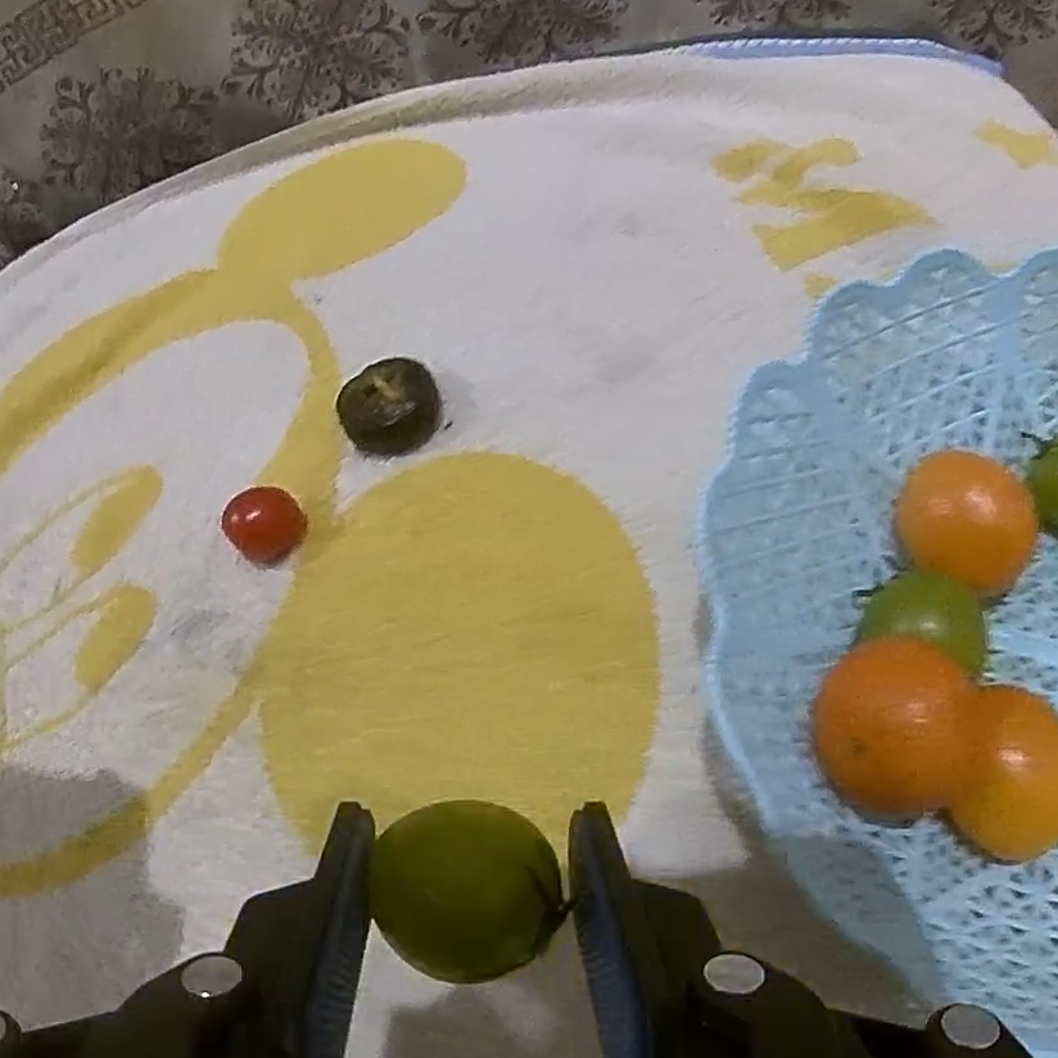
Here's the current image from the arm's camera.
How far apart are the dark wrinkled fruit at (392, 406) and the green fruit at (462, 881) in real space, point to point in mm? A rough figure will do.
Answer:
201mm.
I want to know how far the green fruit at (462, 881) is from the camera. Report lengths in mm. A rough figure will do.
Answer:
107mm.
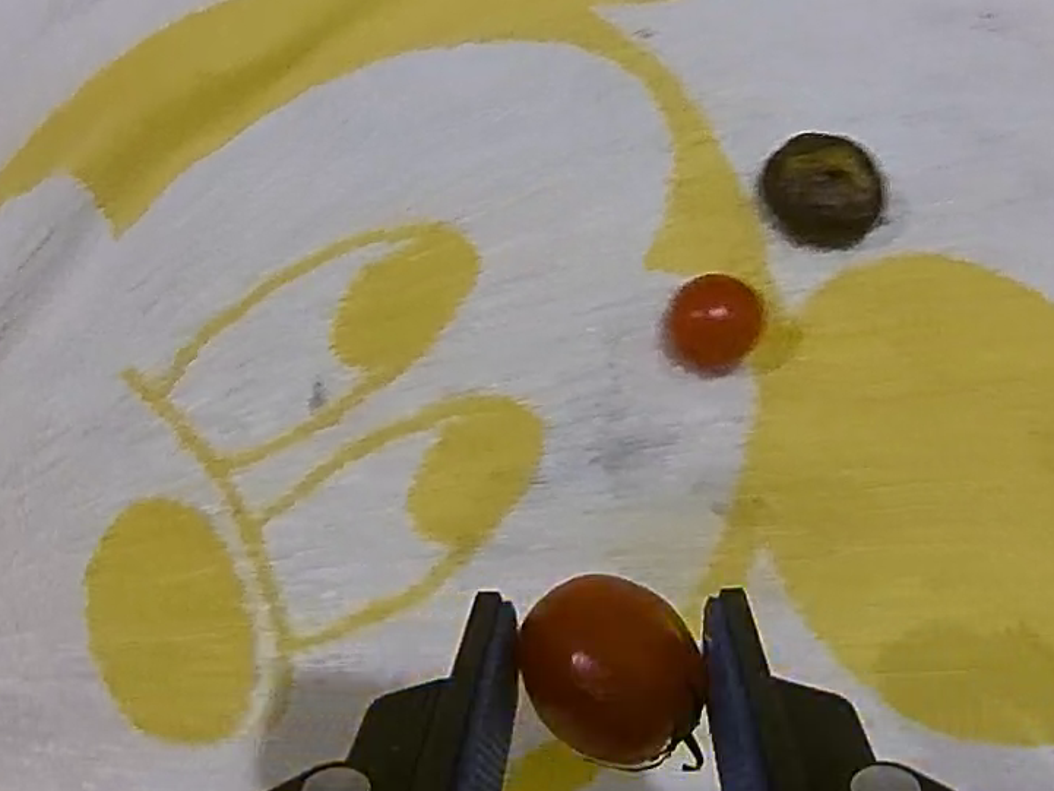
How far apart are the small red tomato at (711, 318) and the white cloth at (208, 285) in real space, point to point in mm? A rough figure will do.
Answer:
163mm.
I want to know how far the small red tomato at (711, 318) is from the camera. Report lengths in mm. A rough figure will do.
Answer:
250mm.
